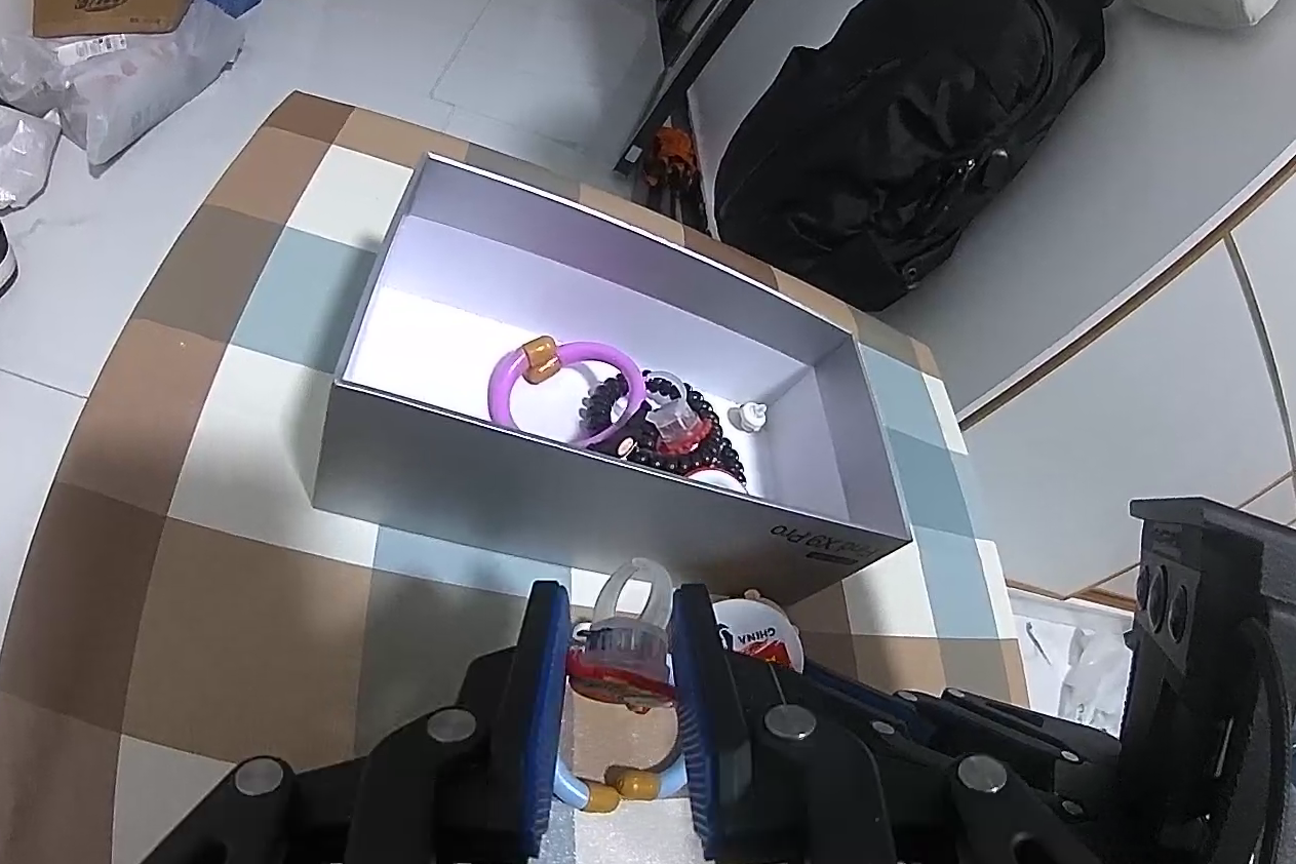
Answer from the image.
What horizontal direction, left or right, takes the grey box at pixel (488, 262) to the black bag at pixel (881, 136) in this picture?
Right.
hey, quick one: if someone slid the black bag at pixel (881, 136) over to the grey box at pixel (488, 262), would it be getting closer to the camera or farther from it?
Closer.
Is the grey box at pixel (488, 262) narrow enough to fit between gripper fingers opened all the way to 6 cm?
Nope.
